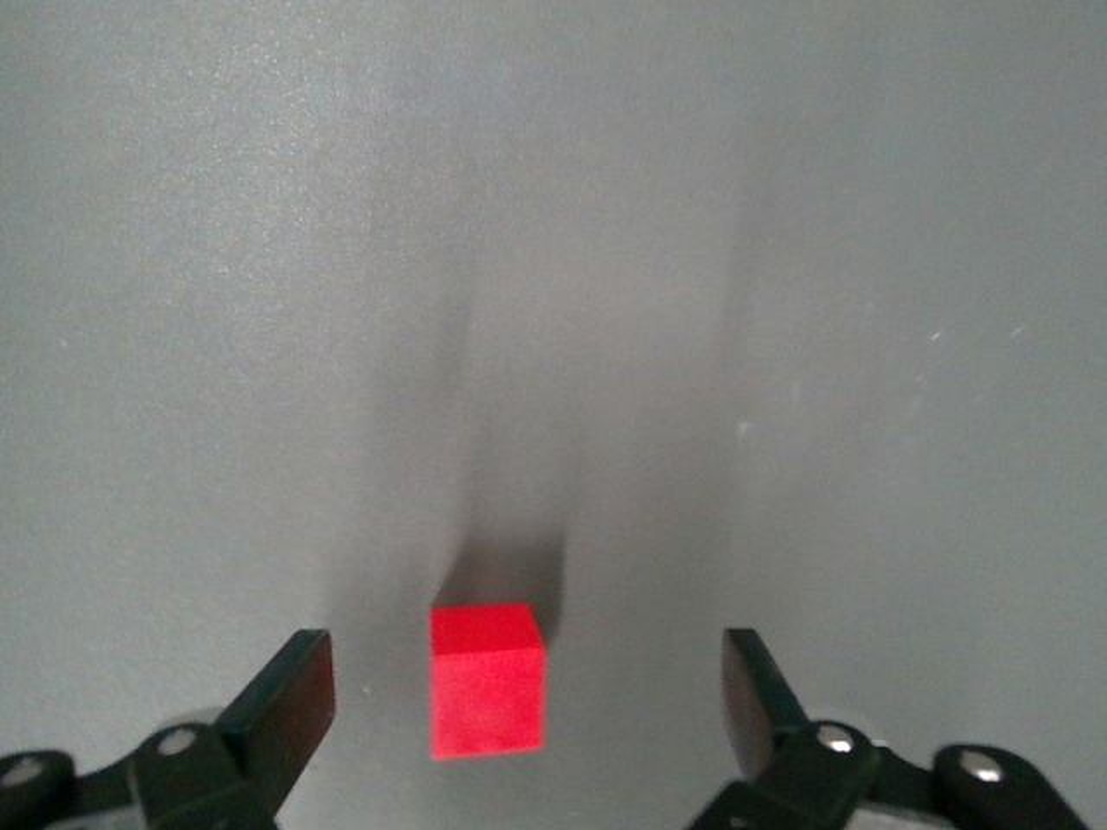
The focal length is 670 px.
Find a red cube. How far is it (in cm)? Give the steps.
Location: (486, 647)
Edges: (487, 606), (487, 753)
Apparent size = 753 - 606 = 147 px
True size ~ 4.6 cm
Depth = focal length * true size / apparent size = 670 * 4.6 / 147 = 21.0 cm
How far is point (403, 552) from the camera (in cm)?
22.7
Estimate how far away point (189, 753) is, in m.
0.10
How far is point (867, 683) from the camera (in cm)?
27.0
